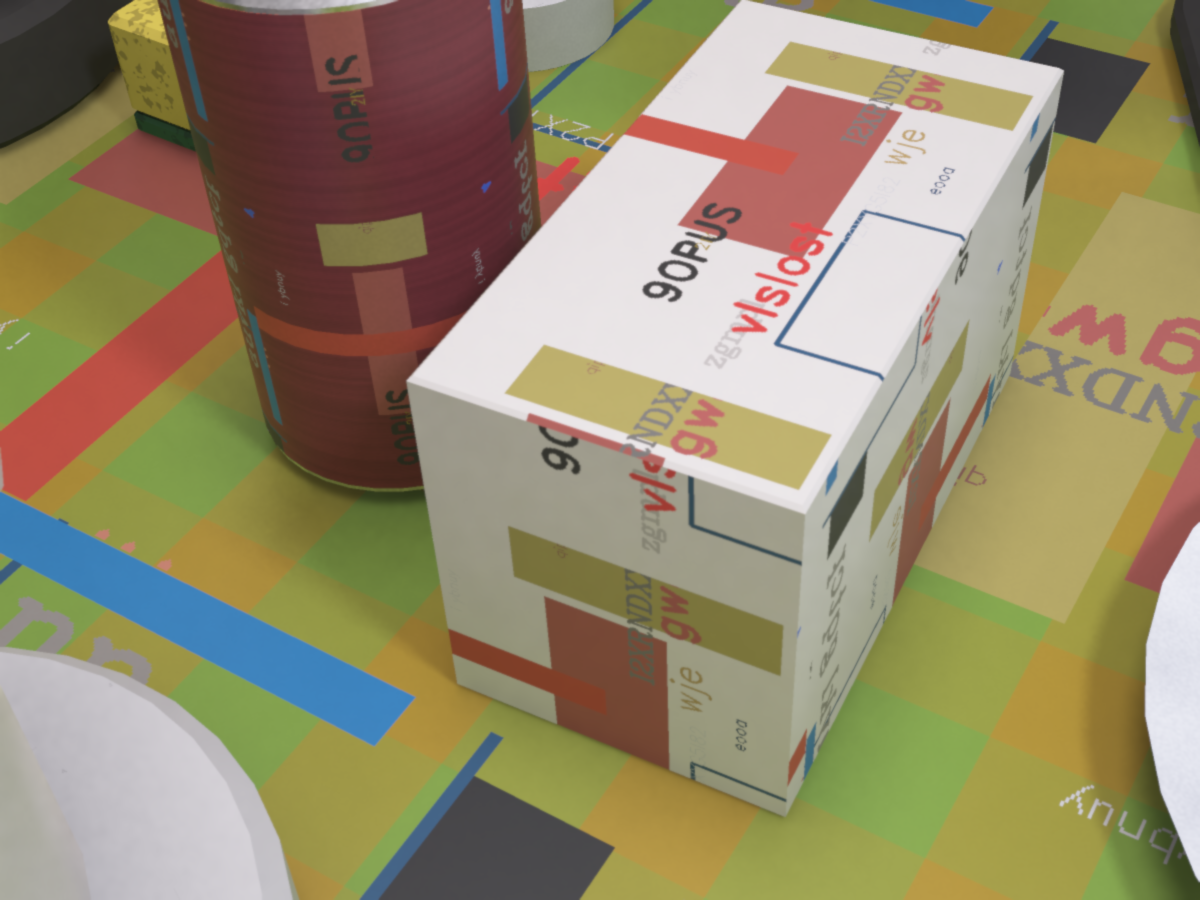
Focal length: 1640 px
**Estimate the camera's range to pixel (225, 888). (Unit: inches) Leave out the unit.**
9.7

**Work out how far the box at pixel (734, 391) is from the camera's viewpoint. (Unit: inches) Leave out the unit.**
10.0

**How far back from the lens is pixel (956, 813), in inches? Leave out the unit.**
11.5

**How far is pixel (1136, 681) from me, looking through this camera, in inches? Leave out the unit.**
12.2

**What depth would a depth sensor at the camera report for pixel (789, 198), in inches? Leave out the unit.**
11.4

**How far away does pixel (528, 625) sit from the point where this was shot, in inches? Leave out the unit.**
11.4

